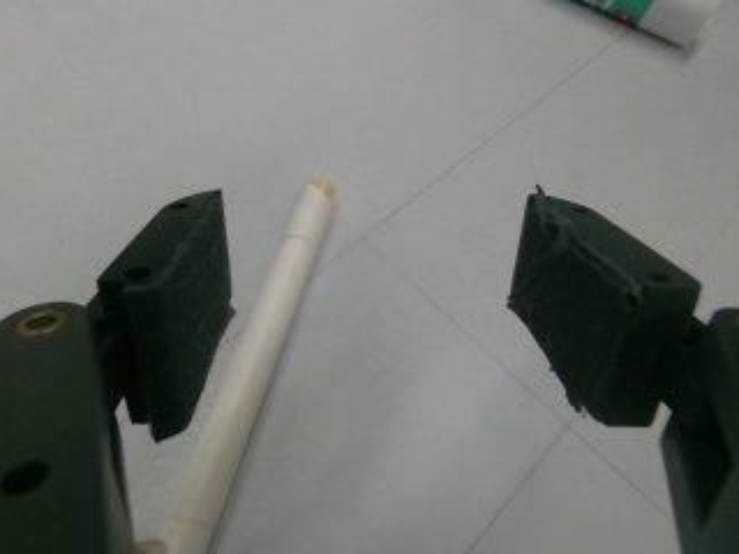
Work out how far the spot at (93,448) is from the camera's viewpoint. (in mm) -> Estimated at 53 mm.
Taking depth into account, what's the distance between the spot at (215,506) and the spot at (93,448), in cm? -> The distance is about 8.9 cm.
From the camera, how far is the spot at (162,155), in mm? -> 191 mm, roughly.
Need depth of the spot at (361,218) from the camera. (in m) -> 0.189 m, roughly.
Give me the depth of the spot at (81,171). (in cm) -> 18.3 cm from the camera.
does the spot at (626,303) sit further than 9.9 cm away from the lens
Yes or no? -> No
